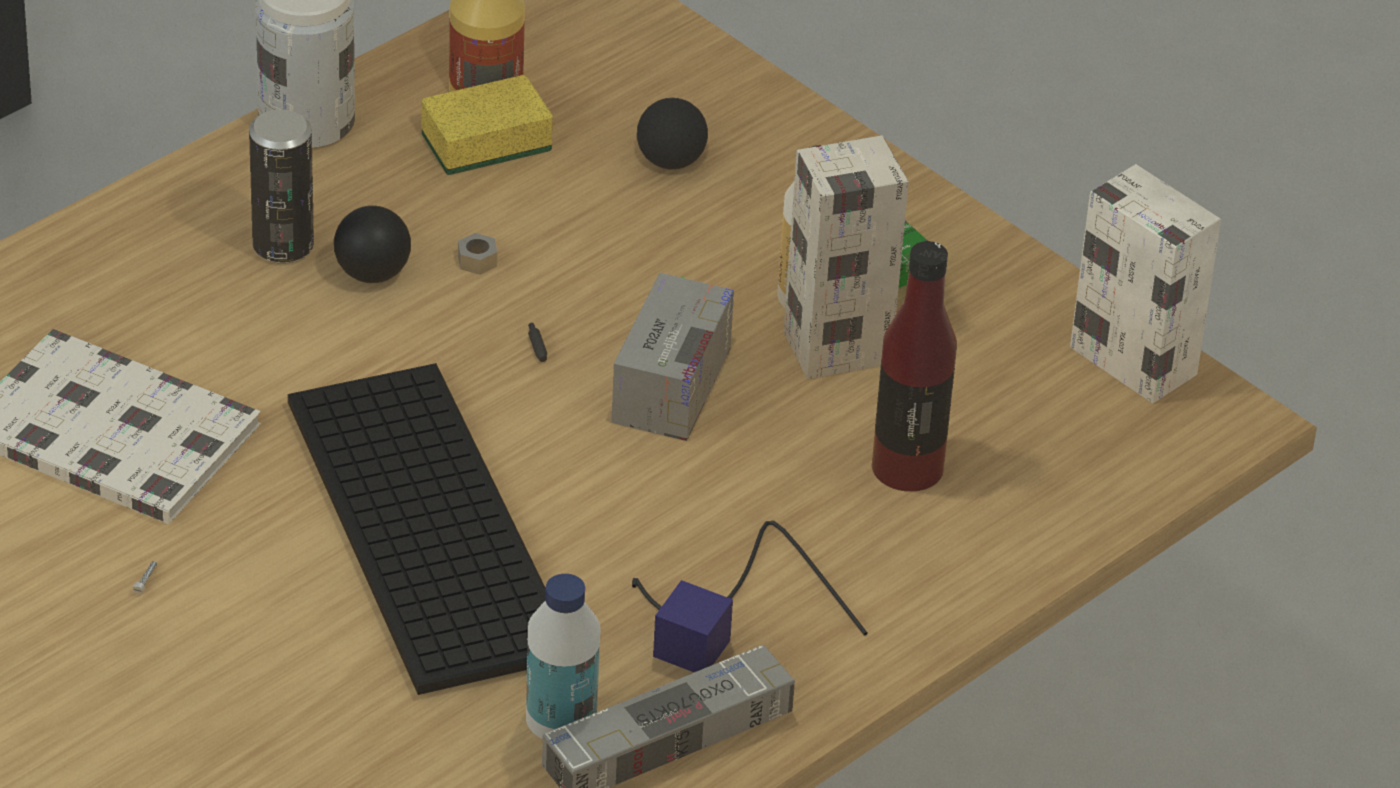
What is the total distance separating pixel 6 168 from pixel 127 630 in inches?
66.49

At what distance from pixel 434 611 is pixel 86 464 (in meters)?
0.332

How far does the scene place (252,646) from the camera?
3519 mm

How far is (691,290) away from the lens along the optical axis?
3.761m

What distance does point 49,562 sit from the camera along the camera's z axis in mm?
3580

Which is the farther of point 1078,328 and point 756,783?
point 1078,328

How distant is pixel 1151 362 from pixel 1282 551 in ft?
3.357

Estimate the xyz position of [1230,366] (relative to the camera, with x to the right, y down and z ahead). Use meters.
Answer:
(0.587, -0.030, 4.952)

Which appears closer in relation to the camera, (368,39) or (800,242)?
(800,242)

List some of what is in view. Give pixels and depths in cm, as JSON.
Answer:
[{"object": "keyboard", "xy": [424, 524], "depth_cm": 360.7}]

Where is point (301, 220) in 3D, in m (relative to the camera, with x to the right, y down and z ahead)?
(-0.342, -0.149, 3.840)

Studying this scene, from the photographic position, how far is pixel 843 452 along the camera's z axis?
3.718m

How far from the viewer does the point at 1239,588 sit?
4687mm

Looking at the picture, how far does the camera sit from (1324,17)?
17.863ft

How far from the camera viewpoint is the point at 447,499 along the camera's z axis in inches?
142.90

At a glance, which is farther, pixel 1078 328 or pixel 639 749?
pixel 1078 328

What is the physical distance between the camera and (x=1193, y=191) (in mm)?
5181

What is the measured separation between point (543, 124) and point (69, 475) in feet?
1.925
